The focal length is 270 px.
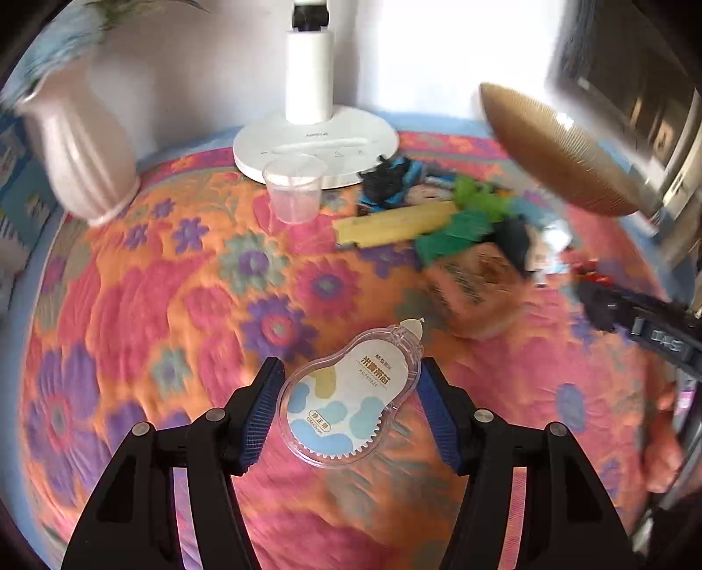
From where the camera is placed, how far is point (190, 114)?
237 millimetres

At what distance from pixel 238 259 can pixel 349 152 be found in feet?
0.414

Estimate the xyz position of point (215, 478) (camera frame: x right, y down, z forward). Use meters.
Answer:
(-0.031, 0.043, 0.046)

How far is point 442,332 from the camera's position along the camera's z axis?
0.138 m

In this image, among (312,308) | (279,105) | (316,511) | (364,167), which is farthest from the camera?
(279,105)

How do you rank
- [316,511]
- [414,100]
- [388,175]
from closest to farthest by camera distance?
[316,511] → [388,175] → [414,100]

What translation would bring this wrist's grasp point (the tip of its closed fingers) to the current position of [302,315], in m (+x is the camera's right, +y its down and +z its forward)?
(-0.023, -0.023, 0.008)

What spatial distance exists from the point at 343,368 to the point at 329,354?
0.017m

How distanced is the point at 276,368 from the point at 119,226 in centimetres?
19.7

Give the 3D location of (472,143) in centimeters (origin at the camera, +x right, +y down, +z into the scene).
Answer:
(14.9, -17.7, 25.9)

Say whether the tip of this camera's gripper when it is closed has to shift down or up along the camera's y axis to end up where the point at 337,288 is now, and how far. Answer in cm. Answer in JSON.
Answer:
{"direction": "up", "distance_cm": 3.7}

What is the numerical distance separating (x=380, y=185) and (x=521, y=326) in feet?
0.415

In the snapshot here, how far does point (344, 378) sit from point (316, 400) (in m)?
0.015

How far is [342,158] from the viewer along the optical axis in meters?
0.196

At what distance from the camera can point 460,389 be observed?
0.085m

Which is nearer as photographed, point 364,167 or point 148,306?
point 148,306

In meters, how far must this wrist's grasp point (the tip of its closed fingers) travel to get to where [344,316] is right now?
0.024

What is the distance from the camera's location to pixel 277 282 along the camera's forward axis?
14.9cm

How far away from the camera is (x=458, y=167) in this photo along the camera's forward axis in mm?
228

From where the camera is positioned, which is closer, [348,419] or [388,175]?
[348,419]

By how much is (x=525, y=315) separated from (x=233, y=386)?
0.177 metres

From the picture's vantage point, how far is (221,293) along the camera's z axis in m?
0.142

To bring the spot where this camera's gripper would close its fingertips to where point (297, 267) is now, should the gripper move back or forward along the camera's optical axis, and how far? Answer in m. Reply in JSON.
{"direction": "forward", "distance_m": 0.024}

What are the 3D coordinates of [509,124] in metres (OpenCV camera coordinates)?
(0.162, -0.169, 0.194)

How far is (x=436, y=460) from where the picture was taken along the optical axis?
4.08 inches

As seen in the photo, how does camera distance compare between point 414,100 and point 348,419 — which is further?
point 414,100

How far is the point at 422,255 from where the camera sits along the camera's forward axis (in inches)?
5.57
